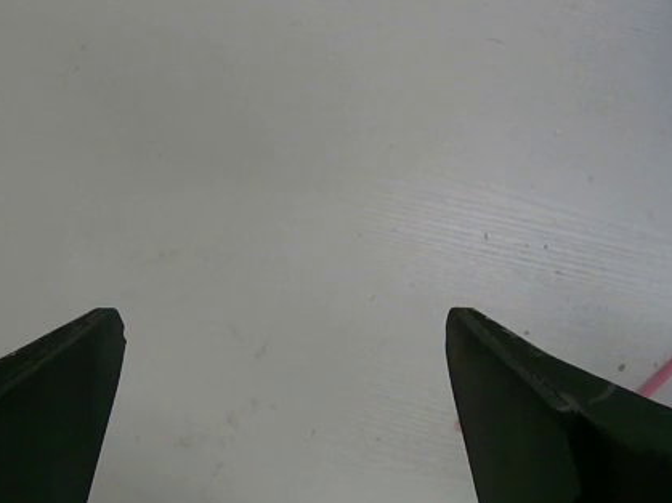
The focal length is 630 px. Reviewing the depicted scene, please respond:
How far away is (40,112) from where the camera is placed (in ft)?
1.432

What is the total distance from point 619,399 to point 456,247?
1.181ft

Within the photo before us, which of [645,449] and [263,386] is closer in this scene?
[645,449]

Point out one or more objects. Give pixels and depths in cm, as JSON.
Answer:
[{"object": "table", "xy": [268, 100], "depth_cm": 45.0}]

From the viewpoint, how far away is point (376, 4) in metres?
0.466

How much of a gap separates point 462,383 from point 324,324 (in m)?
0.299

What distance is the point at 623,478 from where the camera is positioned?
68mm

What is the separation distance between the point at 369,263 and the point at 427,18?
0.189m

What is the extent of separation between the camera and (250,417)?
0.420 m

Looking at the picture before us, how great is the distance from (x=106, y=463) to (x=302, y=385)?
0.460ft

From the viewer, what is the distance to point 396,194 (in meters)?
0.448

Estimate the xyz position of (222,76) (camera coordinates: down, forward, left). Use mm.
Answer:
(-127, 450, 83)

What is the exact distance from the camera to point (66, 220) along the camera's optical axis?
0.428 meters

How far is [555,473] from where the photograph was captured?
0.282 ft

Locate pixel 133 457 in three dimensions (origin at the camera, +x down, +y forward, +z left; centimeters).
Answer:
(13.8, 41.1, 13.5)

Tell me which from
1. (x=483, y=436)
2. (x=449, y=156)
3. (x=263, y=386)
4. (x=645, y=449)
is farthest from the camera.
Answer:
(x=449, y=156)

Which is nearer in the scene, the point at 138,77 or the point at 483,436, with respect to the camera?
the point at 483,436

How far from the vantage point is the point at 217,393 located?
42.1cm
